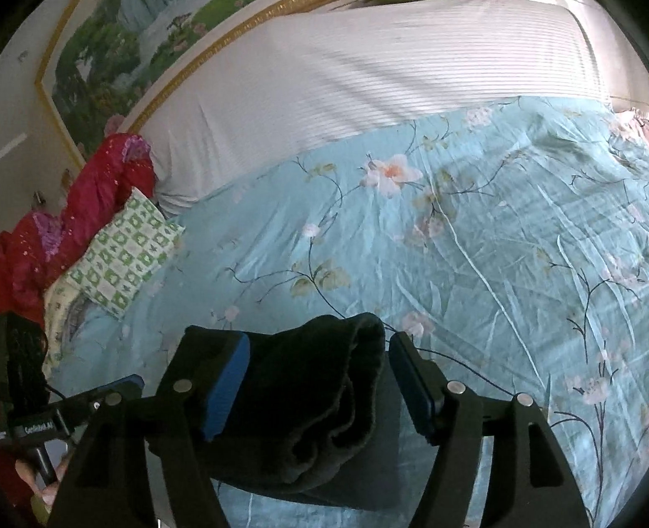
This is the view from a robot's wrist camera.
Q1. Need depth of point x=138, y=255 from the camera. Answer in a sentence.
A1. The distance between the lens and point x=138, y=255 is 576 millimetres.

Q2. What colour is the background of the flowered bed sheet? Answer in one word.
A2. Blue

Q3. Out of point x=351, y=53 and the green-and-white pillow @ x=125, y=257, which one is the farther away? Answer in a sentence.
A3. Depth comparison of point x=351, y=53 and the green-and-white pillow @ x=125, y=257: the farther is the green-and-white pillow @ x=125, y=257.

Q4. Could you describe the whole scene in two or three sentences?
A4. A bed is covered with a light blue sheet printed with pale flowers and thin branches, and a white striped cover runs along its far edge beneath a gold-framed picture. On the left are a bright red cloth and a green-and-white patterned item. Black gripper parts reach in from the bottom, around a dark folded cloth with a blue strip next to it.

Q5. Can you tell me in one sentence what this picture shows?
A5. A robot gripper is positioned over a bed with a flowered sheet, with a dark folded cloth in front of it and other fabrics off to the left.

